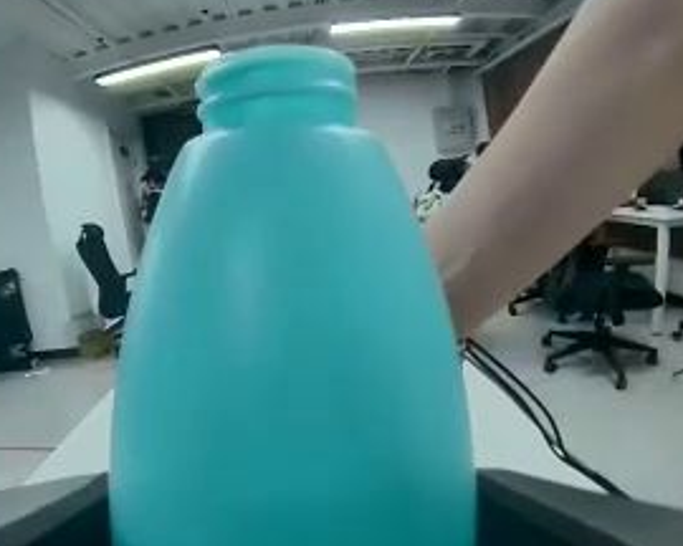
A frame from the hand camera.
range delta point (236, 46) minus the bottle at pixel (292, 398): 3.96 metres.
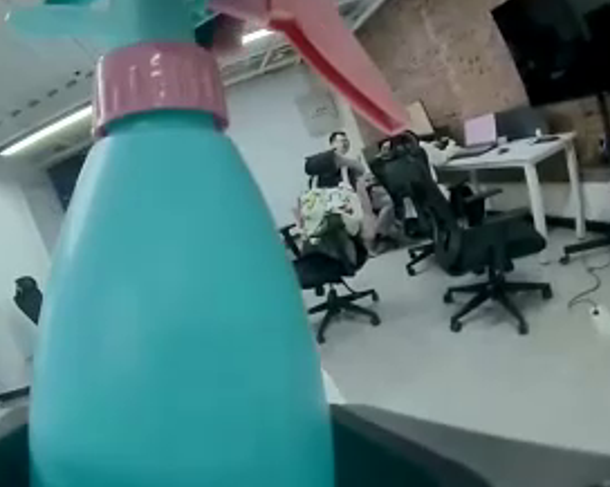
range delta point (380, 313) minus the bottle at pixel (180, 391): 2.83 metres.
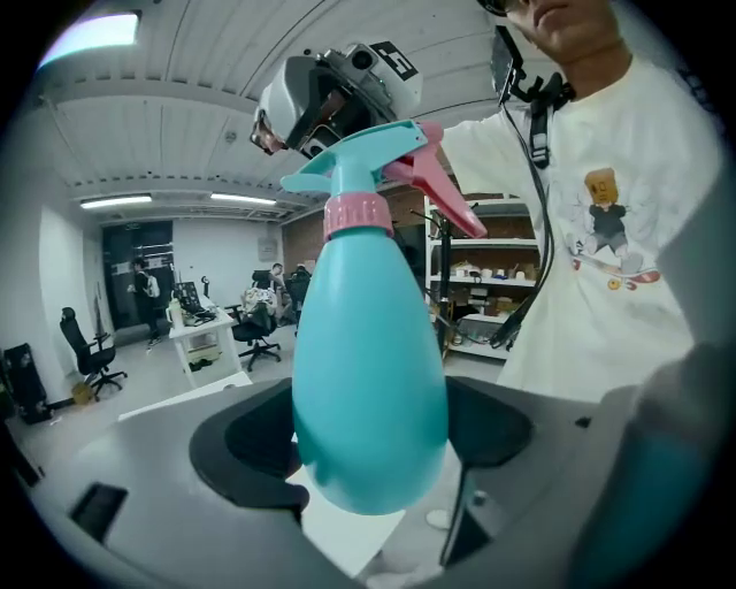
range delta point (216, 194) minus point (388, 273): 2.18 metres.
